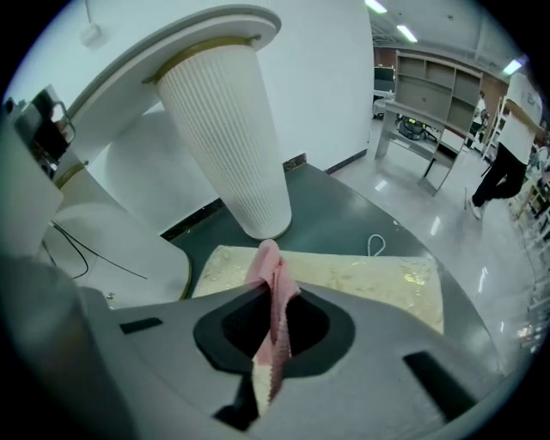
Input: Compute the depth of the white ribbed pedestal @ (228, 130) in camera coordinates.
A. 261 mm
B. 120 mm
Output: A
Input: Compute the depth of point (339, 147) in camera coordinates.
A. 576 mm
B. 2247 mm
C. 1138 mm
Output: C
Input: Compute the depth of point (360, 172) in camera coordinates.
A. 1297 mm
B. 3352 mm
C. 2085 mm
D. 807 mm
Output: A
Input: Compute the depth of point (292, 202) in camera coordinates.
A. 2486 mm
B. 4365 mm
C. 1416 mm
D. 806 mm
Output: D
